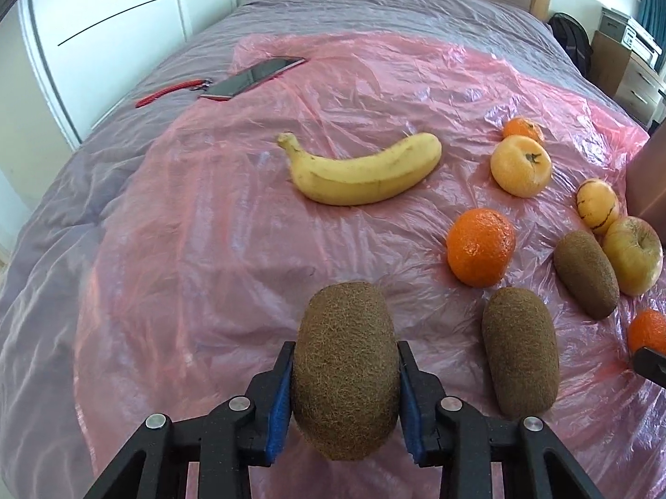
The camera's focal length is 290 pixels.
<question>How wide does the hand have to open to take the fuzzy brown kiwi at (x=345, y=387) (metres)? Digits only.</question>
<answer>0.037</answer>
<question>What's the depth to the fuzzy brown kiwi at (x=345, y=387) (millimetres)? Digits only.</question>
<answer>87</answer>
